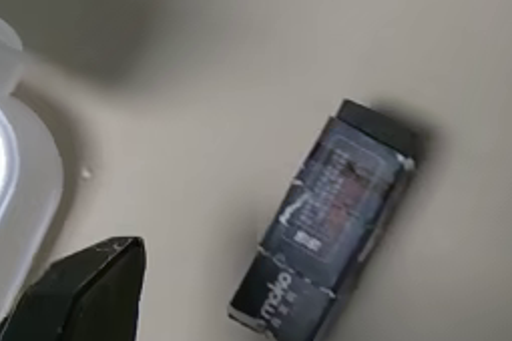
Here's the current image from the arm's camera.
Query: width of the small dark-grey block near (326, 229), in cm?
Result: I'd say 1.8 centimetres.
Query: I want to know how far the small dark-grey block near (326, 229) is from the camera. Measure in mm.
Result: About 133 millimetres.
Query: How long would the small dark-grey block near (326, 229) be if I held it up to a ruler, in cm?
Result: Estimated 4.2 centimetres.
